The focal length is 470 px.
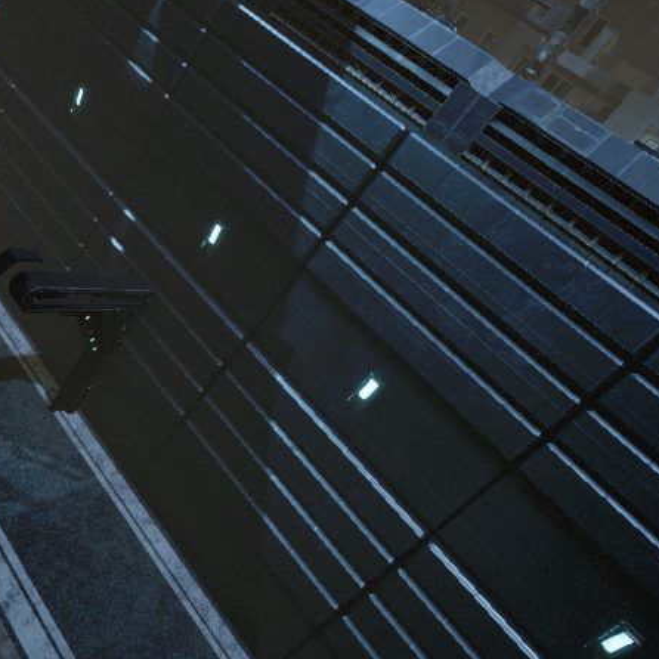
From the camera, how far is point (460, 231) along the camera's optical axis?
9.69 m

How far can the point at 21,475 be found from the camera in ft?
37.3

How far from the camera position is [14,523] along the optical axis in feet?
34.2

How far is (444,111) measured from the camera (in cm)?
989

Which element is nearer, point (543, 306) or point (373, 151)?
point (543, 306)

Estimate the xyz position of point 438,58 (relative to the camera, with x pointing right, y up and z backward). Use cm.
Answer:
(224, 570, -998)

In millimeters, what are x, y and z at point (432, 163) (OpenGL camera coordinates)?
(2027, 3353, -9611)

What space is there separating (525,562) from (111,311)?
10.8 meters

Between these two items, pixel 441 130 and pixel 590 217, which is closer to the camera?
pixel 590 217

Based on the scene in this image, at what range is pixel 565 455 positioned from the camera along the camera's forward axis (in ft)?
29.8

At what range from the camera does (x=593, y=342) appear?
8.78m

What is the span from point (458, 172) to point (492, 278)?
86.3 inches

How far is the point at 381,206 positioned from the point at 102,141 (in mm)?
8949

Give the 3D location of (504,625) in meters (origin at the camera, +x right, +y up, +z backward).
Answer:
(3.34, -5.71, -9.64)

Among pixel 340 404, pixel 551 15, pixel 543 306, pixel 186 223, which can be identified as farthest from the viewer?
pixel 551 15

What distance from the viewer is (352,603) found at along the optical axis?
36.7 feet

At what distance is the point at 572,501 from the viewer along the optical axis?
902cm

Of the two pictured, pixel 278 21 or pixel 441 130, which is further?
pixel 278 21

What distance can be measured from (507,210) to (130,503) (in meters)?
12.0

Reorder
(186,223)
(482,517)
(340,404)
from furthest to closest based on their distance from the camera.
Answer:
(186,223) > (340,404) > (482,517)

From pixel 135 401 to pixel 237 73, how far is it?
9215 millimetres

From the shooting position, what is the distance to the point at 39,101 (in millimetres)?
14286

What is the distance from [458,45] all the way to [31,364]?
14.7 m
